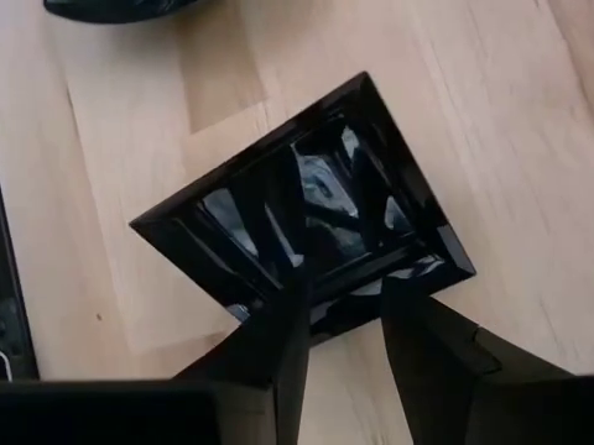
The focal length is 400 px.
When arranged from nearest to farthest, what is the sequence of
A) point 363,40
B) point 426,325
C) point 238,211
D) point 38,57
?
1. point 426,325
2. point 238,211
3. point 363,40
4. point 38,57

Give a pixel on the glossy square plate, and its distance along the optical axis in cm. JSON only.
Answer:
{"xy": [305, 216], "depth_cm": 9.8}

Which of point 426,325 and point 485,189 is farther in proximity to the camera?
point 485,189

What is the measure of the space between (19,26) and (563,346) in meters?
0.24

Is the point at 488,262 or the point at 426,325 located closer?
the point at 426,325

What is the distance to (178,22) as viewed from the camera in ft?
0.50

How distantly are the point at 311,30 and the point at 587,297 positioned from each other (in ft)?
0.37

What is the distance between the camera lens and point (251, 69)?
5.48 inches

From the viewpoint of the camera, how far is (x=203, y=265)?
0.339ft

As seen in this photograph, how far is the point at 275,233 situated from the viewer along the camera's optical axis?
99mm

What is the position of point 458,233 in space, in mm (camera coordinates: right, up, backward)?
(46, -3, -113)

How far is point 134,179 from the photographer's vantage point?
0.515ft

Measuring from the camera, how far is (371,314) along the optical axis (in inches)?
4.29

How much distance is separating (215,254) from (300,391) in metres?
0.04

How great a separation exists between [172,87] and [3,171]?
0.10 meters

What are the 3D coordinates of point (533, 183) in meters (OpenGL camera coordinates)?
(0.065, 0.011, -0.106)

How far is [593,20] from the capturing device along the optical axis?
10.2cm

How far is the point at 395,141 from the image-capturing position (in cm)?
9.0
